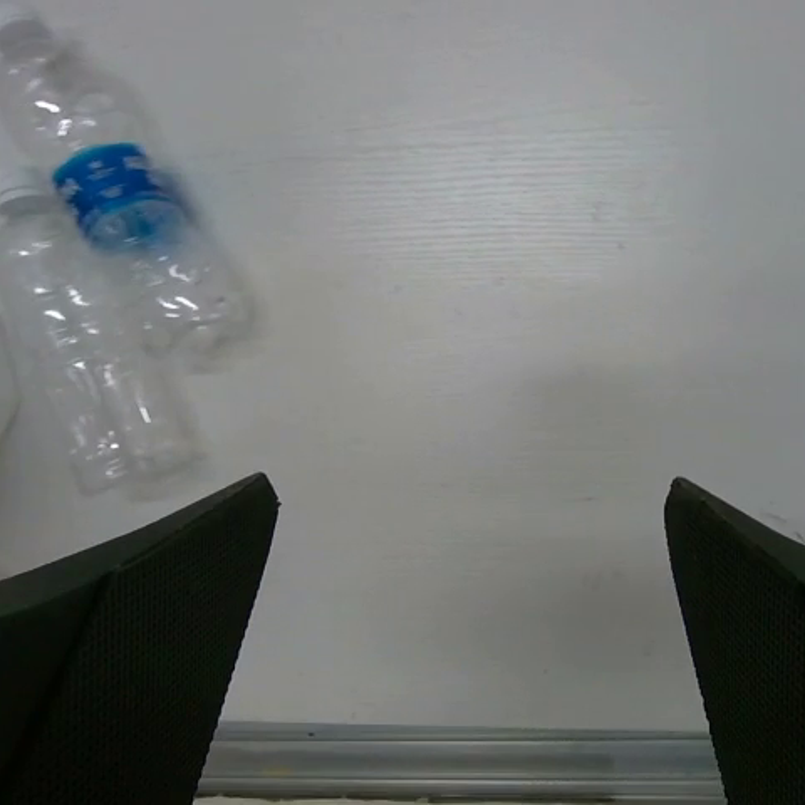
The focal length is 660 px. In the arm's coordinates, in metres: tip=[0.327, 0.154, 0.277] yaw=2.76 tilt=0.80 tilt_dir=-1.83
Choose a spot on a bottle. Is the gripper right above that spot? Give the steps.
Bottle: at (123, 423)
Where the gripper would land: (540, 398)
Offset right in the picture ≈ -0.288 m
Offset up in the picture ≈ -0.022 m
Picture right, in the arm's axes = (cos(yaw), sin(yaw)) = (cos(2.76), sin(2.76)) = (-0.928, 0.372)
Picture up, in the arm's axes = (-sin(yaw), cos(yaw)) = (-0.372, -0.928)
Move = offset right · picture right + offset up · picture up = -0.288 · (-0.928, 0.372) + (-0.022) · (-0.372, -0.928) = (0.275, -0.087) m
Target = tip + move = (0.327, 0.154) + (0.275, -0.087) = (0.602, 0.067) m
Distance to move = √(0.275² + (-0.087)²) = 0.288 m
Lined up (within 0.02 m)? 0.288 ≥ 0.02, so no
